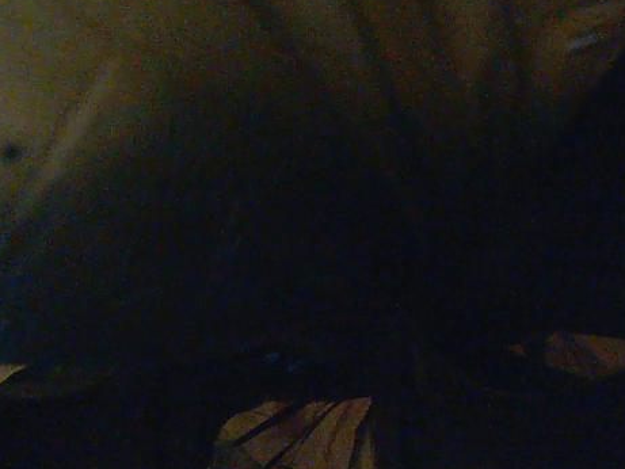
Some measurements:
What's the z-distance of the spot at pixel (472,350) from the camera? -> The camera is 83 millimeters from the spot at pixel (472,350).
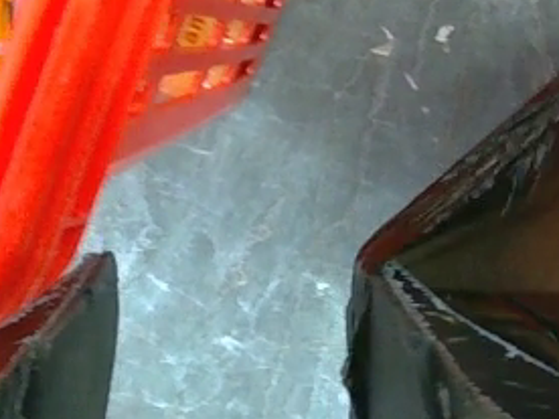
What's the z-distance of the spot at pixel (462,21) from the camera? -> The camera is 324 millimeters from the spot at pixel (462,21).
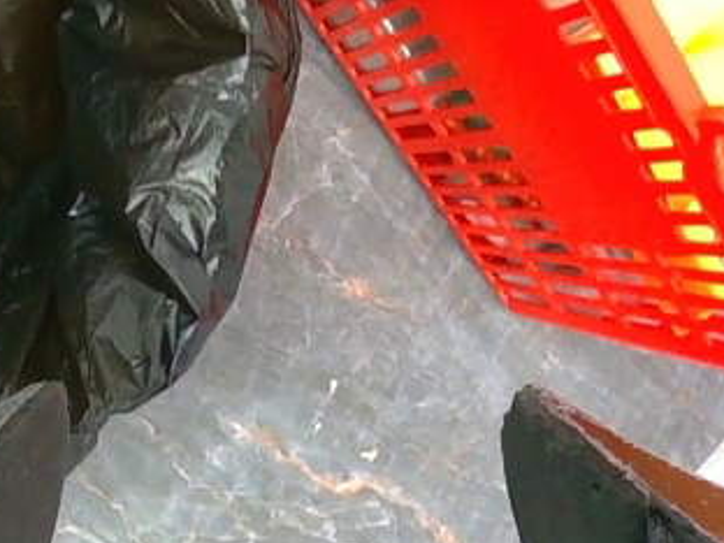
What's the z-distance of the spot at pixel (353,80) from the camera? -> The camera is 503 millimeters from the spot at pixel (353,80).
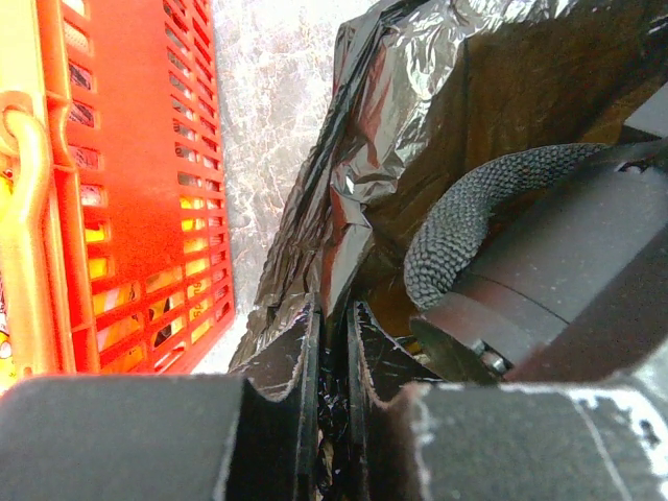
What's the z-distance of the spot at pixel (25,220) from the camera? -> The camera is 124 millimeters from the spot at pixel (25,220).
